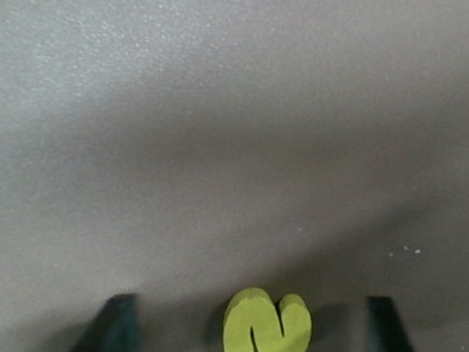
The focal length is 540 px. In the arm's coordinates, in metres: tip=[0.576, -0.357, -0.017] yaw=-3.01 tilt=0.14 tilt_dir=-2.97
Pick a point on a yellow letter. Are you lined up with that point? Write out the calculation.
Yellow letter: at (281, 336)
Where the gripper would land: (250, 319)
Gap right in the picture ≈ 0.008 m
Gap up in the picture ≈ 0.001 m
Picture right, in the arm's axes = (cos(yaw), sin(yaw)) = (cos(-3.01), sin(-3.01)) = (-0.991, -0.131)
Picture up, in the arm's axes = (-sin(yaw), cos(yaw)) = (0.131, -0.991)
Move = gap right × picture right + gap up × picture up = 0.008 × (-0.991, -0.131) + 0.001 × (0.131, -0.991) = (-0.008, -0.002) m
Goal = tip + move = (0.576, -0.357) + (-0.008, -0.002) = (0.568, -0.359) m
Distance to move = √((-0.008)² + (-0.002)²) = 0.008 m
Lined up (within 0.02 m)? 0.008 < 0.02, so yes
